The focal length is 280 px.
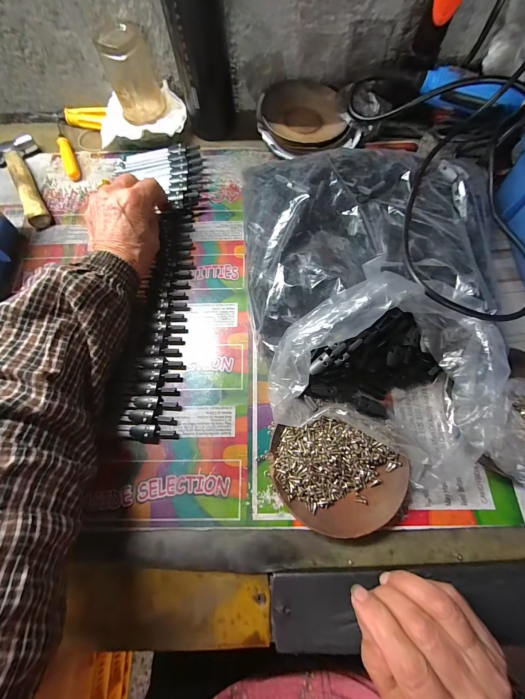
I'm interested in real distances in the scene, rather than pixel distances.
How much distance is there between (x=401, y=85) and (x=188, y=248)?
0.358m

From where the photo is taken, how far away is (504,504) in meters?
0.245

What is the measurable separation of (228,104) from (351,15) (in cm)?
17.5

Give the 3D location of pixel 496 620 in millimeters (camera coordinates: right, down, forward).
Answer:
(169, 197, 205)

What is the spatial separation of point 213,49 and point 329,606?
0.559 metres

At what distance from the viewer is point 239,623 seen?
222 mm

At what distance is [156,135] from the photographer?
0.384 metres

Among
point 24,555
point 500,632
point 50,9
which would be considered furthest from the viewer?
point 50,9

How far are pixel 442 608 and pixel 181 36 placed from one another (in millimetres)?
549

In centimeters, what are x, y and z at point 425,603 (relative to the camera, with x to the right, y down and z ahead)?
(10.5, 16.3, 18.2)

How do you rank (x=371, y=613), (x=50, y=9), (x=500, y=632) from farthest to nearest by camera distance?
(x=50, y=9), (x=500, y=632), (x=371, y=613)

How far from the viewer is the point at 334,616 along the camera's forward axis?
21.3cm

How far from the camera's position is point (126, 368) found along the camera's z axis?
0.957 feet

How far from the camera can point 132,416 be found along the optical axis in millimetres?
268

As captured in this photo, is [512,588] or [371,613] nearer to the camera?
[371,613]

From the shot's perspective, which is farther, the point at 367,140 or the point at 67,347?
the point at 367,140

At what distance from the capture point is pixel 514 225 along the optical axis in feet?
1.062

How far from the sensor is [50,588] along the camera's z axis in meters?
0.159

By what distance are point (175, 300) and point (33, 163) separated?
0.316 metres

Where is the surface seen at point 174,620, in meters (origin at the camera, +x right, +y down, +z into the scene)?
(-0.068, 0.212, 0.222)

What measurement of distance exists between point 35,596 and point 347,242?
0.330 meters

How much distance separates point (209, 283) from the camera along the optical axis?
32.7 centimetres

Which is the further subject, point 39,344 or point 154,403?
point 154,403
